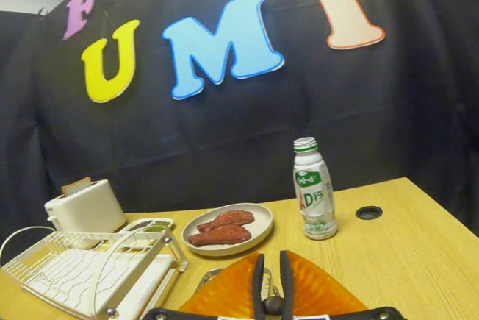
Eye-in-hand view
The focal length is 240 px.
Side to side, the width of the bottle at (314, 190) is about 57 millimetres.
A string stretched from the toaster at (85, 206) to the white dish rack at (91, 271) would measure 221 millimetres.
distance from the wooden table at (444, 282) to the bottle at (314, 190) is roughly 249 millimetres
